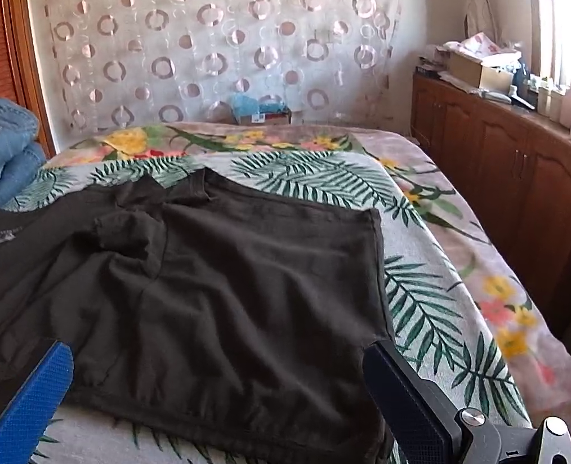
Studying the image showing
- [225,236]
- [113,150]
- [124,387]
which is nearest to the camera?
[124,387]

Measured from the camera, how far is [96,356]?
181mm

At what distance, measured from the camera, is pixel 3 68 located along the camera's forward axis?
83.2 centimetres

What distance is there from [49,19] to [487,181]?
2460 mm

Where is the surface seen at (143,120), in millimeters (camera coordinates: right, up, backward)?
(-806, 665, -1884)

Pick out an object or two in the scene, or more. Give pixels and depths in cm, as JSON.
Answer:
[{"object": "pants", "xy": [196, 288], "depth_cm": 23.7}, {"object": "wooden cabinet", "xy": [512, 175], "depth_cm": 115.3}]

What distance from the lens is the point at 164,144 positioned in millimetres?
1146

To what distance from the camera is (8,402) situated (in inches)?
2.38

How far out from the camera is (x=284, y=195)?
0.37 meters

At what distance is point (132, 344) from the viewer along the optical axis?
19.0cm

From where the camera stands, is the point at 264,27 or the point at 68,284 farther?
the point at 264,27

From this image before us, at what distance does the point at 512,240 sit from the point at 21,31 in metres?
2.02

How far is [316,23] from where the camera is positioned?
1672mm

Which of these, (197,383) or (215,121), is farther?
(215,121)

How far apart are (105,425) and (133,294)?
96mm

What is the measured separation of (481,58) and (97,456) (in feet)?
5.76

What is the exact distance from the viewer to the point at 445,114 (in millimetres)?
1584

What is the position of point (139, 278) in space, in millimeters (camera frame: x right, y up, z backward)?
(-105, -34, -240)
